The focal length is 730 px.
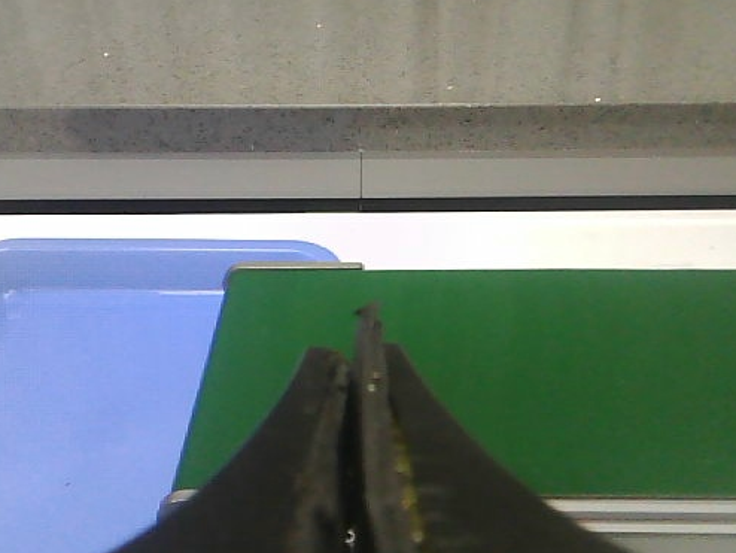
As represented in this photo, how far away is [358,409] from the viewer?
0.102 meters

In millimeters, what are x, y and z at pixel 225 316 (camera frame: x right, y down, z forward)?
(-74, 21, 382)

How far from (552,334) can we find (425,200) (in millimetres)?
242

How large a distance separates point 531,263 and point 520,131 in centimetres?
10.0

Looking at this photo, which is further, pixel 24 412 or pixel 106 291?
pixel 106 291

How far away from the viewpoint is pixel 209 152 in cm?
56.1

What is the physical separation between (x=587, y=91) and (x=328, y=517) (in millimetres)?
529

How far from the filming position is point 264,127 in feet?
1.795

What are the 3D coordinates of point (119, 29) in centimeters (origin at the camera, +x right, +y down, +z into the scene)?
(-23.8, -23.7, 68.4)

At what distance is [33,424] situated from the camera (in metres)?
0.414

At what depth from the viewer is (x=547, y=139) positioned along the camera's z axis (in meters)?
0.552

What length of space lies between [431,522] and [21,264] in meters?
0.491

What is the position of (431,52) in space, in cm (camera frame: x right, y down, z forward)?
(5.5, -19.5, 62.9)

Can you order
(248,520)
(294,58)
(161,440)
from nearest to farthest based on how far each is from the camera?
(248,520)
(161,440)
(294,58)

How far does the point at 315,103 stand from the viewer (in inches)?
21.29

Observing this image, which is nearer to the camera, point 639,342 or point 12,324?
point 639,342

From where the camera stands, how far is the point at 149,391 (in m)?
0.433

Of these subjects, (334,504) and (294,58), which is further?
(294,58)

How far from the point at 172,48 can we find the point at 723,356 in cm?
50.4

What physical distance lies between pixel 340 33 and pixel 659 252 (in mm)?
342

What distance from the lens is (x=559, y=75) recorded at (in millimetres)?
583

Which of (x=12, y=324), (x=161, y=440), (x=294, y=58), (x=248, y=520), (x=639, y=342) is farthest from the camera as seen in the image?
(x=294, y=58)

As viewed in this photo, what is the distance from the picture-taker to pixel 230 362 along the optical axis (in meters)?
0.356
